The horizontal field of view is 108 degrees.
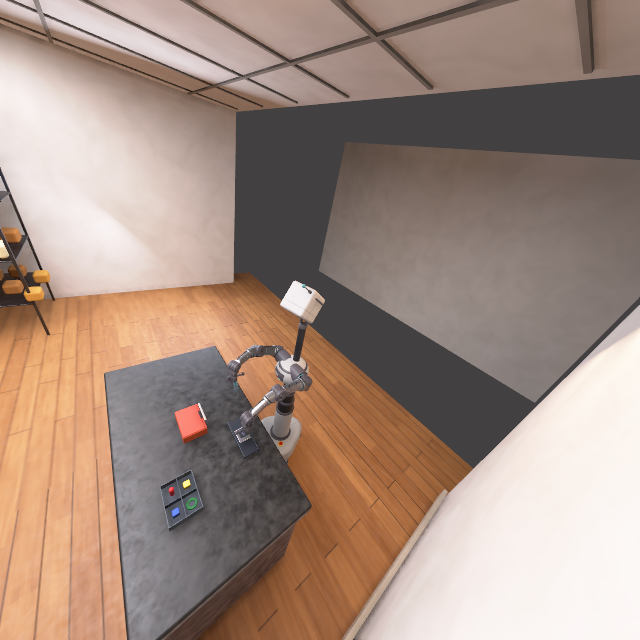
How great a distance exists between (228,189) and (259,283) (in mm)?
1959

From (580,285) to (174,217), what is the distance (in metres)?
6.122

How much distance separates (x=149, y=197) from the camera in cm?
359.7

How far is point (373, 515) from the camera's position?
6.421ft

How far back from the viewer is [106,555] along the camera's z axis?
1.479 metres

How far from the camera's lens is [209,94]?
10.043ft

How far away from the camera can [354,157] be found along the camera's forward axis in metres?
5.381

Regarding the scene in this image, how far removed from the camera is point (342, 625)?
4.699 feet

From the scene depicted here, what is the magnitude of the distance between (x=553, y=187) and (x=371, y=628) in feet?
15.837

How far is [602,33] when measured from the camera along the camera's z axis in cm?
87.4

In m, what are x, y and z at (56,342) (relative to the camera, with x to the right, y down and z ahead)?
(-3.193, 0.273, 2.816)

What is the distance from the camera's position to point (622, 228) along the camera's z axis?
2.764 m

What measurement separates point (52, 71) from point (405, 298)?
5887mm

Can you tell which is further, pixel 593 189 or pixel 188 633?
pixel 593 189

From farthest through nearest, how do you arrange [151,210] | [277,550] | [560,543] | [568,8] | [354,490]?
[151,210]
[354,490]
[277,550]
[568,8]
[560,543]

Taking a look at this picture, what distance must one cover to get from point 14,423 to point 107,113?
142.95 inches

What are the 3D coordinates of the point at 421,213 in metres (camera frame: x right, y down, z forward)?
(1.957, -2.053, 4.480)

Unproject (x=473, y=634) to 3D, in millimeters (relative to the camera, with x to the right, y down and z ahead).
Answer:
(330, 676, 500)

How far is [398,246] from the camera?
4966 mm

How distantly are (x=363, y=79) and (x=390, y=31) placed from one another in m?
0.659

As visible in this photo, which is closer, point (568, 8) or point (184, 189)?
point (568, 8)

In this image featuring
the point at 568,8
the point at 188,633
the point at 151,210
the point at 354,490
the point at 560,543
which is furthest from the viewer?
the point at 151,210

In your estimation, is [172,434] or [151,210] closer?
[172,434]
